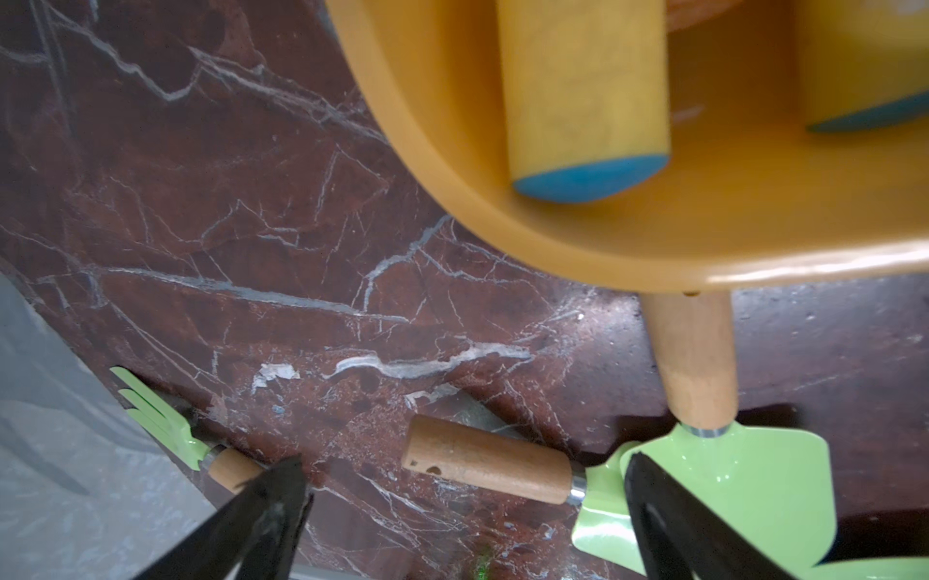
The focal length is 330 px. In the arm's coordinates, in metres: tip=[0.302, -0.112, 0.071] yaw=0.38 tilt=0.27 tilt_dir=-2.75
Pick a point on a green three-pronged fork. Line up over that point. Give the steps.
Green three-pronged fork: at (161, 419)
Where the gripper would land: (500, 342)
Gap right in the image ≈ -0.276 m
Gap up in the image ≈ -0.121 m
Image right, in the arm's axes = (cos(yaw), sin(yaw)) = (cos(0.38), sin(0.38)) = (0.929, 0.371)
Image up, in the arm's axes = (-sin(yaw), cos(yaw)) = (-0.371, 0.929)
Move = gap right × image right + gap up × image up = -0.276 × (0.929, 0.371) + (-0.121) × (-0.371, 0.929) = (-0.212, -0.215) m
Goal = tip + move = (0.302, -0.112) + (-0.212, -0.215) = (0.090, -0.327) m
Distance to move = √((-0.212)² + (-0.215)²) = 0.302 m
Lined up before moving (within 0.02 m)? 0.302 ≥ 0.02, so no
